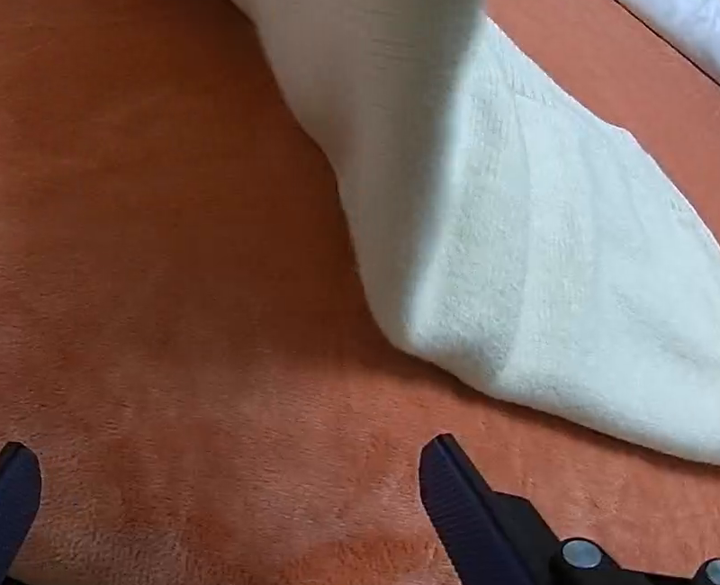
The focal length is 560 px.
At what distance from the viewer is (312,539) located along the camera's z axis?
151 mm

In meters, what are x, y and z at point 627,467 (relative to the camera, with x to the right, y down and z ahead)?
(0.136, 0.082, 0.243)

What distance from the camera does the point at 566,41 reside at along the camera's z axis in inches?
22.45

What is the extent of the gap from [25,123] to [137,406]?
0.116m

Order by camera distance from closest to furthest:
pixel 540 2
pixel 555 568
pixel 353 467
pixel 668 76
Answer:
pixel 555 568 → pixel 353 467 → pixel 540 2 → pixel 668 76

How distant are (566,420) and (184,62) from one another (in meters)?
0.229

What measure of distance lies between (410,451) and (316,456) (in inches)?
1.35

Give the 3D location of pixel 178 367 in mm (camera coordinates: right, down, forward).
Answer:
(-53, 22, 158)

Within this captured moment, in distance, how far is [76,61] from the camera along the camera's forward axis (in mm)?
199

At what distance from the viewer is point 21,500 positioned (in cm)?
8.6

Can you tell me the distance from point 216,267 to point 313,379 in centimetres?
4.9

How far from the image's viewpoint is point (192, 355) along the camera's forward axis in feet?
0.530

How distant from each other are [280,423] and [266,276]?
2.02 inches

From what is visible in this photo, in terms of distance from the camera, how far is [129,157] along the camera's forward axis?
0.186m

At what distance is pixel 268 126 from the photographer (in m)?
0.227

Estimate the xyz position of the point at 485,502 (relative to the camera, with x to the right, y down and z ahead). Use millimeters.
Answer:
(24, 37, 94)

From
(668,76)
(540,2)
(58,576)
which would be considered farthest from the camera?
(668,76)

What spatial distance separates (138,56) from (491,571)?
23.2 centimetres

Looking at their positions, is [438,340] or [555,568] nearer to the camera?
[555,568]

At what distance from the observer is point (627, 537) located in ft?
0.742

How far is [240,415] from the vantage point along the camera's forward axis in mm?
160

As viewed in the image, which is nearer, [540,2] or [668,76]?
[540,2]

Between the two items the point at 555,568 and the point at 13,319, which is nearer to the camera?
the point at 555,568
